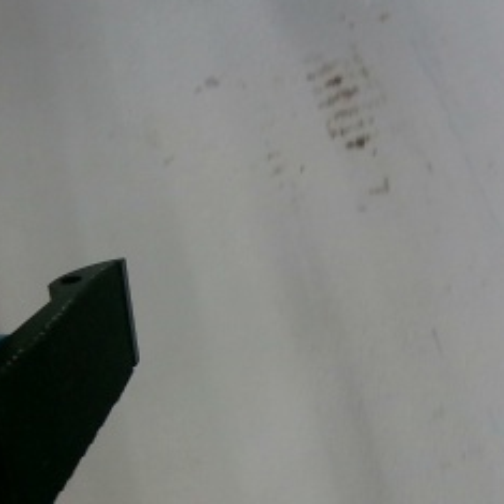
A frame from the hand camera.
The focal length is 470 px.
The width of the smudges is 4.1 centimetres.
